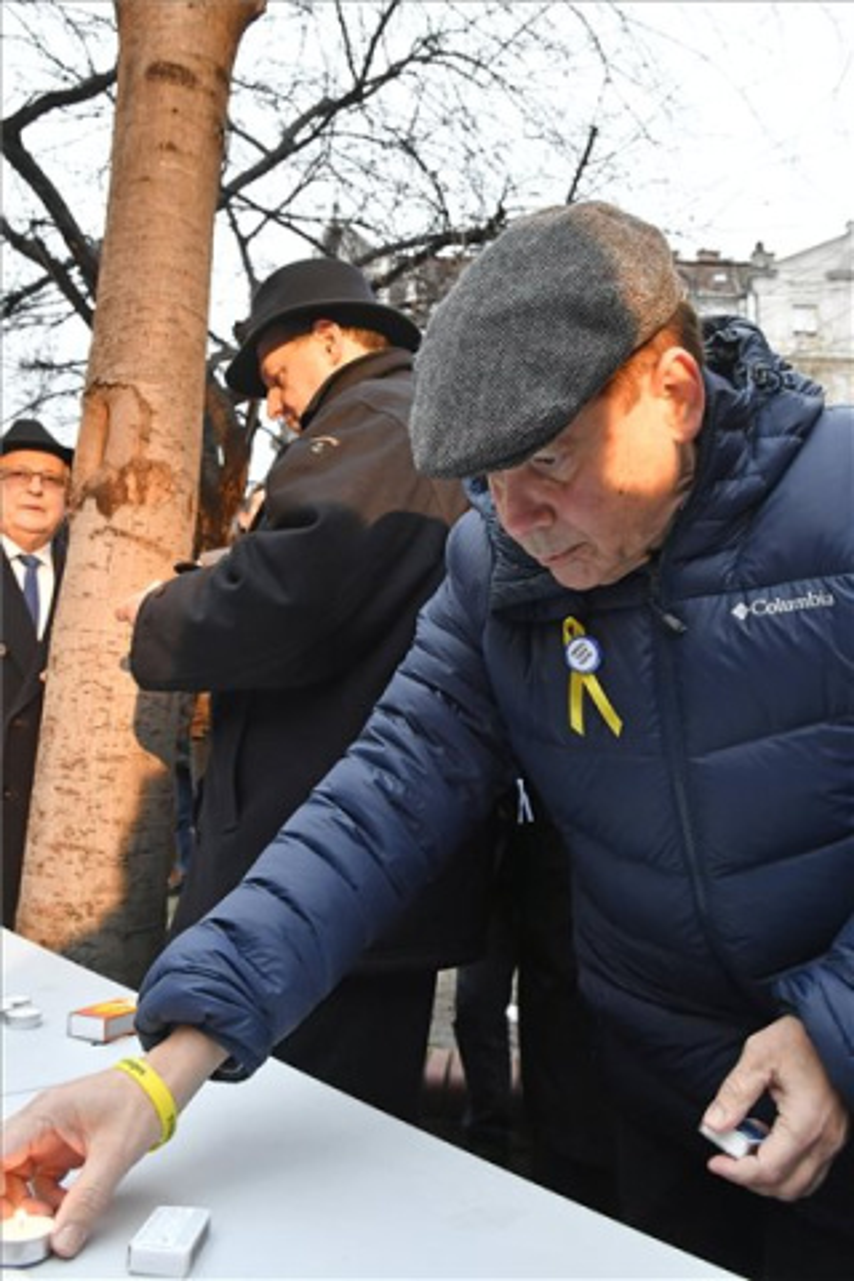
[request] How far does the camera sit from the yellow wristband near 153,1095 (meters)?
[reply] 1.717 m
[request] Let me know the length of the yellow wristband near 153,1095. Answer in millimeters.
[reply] 79 mm
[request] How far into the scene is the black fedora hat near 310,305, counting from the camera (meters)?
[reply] 2.703 m
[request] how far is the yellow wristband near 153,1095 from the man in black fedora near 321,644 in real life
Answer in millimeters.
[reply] 865 mm
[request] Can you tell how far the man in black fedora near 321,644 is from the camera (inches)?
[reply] 97.0 in
